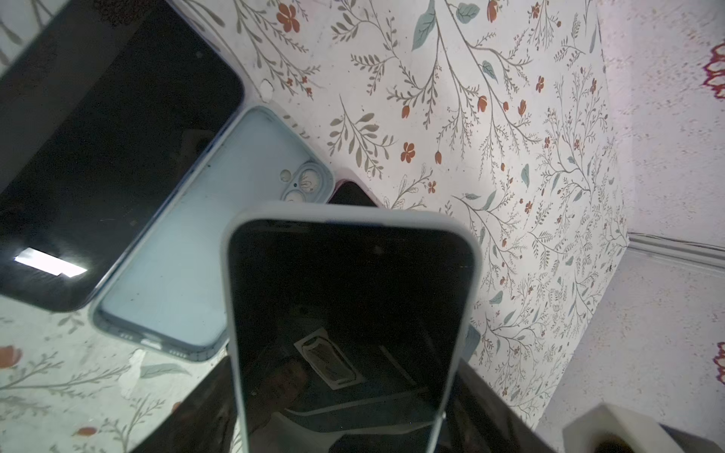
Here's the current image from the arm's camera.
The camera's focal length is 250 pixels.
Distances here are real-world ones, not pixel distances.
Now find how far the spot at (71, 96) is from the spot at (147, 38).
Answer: 4.1 centimetres
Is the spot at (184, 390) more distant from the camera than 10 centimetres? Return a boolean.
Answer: true
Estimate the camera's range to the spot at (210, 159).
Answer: 14.6 centimetres
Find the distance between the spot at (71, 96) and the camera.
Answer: 11.3 centimetres
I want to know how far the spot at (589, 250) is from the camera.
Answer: 50.5 centimetres
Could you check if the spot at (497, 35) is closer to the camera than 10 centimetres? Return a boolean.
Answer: false
